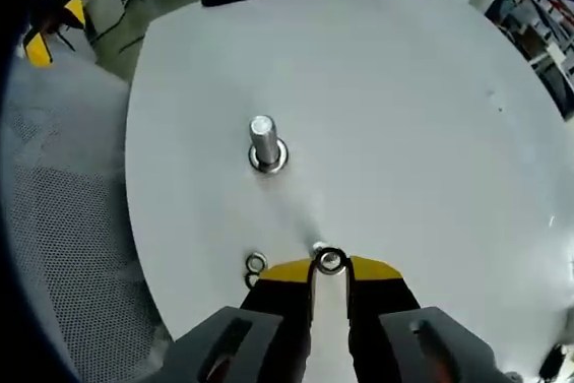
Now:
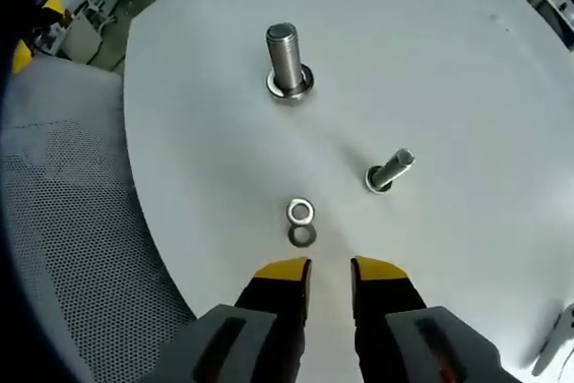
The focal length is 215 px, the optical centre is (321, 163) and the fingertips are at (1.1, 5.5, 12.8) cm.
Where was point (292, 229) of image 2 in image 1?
[248, 275]
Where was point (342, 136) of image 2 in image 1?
[303, 213]
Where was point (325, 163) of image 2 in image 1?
[284, 231]
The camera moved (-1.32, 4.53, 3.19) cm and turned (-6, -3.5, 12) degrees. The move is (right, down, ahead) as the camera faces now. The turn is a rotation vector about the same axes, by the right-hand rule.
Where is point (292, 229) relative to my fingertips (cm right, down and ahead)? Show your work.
Match in image 1: (248, 275)
Lens distortion: too large to triangulate
Estimated depth ≈ 14.2 cm
Right of the camera ≈ -2.0 cm
Down from the camera ≈ 4.5 cm
From the fingertips = (right, down, depth) − fingertips = (-2.0, 4.5, 14.2) − (1.1, 5.5, 12.8) = (-3.1, -1.0, 1.4) cm
Would the fingertips close on that exact spot? maybe
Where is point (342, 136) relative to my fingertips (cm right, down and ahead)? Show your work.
Match in image 1: (303, 213)
Lens distortion: small
Corrected for the turn = (303, 213) rotated by (6, 3.5, -12) degrees = (325, 191)
Parallax in y = 191 − 136 = 55 px
Pixels from centre = 191 − 163 = 28 px
Depth = (focal length × move down − pixels from centre × move ahead) ÷ parallax = (215 × 4.53 − 28 × 3.19) ÷ 55 = (973.95 − 89.32) ÷ 55 = 884.63 ÷ 55 = 16.1 cm
Right of the camera = (x − centre x) × depth ÷ focal length = (342 − 321) × 16.1 ÷ 215 = 1.6 cm
Down from the camera = (y − centre y) × depth ÷ focal length = (136 − 163) × 16.1 ÷ 215 = -2.0 cm
From the fingertips = (right, down, depth) − fingertips = (1.6, -2.0, 16.1) − (1.1, 5.5, 12.8) = (0.5, -7.5, 3.3) cm
Would the fingertips close on that exact spot? no
